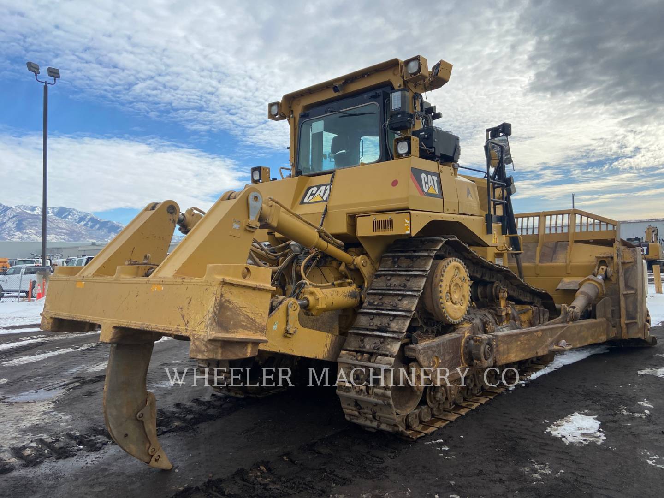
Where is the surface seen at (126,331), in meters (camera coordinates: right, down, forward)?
(-1.41, 0.56, 3.30)

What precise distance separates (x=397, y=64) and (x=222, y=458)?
4291 mm

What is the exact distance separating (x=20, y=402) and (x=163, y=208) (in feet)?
11.0

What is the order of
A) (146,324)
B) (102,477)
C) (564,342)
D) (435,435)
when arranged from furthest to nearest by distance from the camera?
1. (564,342)
2. (435,435)
3. (102,477)
4. (146,324)

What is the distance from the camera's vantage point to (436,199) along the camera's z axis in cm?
486

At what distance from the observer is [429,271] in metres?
4.50

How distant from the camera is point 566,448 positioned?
13.5 feet

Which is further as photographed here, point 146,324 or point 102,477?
point 102,477

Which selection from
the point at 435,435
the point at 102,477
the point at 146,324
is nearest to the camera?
the point at 146,324

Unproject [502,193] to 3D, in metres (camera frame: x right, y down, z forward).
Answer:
(2.41, -0.78, 6.79)

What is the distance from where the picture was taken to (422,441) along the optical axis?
14.0ft

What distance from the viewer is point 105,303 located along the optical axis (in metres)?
3.37

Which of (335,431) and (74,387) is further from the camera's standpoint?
(74,387)

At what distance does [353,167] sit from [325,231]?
940 millimetres

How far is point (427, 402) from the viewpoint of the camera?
458 cm

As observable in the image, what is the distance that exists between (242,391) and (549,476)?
332 centimetres

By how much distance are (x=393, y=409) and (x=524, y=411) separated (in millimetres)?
2065

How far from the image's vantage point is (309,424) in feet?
15.5

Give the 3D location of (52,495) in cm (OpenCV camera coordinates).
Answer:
(-197, 173, 338)

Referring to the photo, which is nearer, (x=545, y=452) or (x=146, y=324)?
(x=146, y=324)

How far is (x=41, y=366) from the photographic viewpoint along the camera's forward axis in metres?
7.63

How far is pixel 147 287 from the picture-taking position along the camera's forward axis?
122 inches

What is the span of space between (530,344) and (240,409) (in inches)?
131
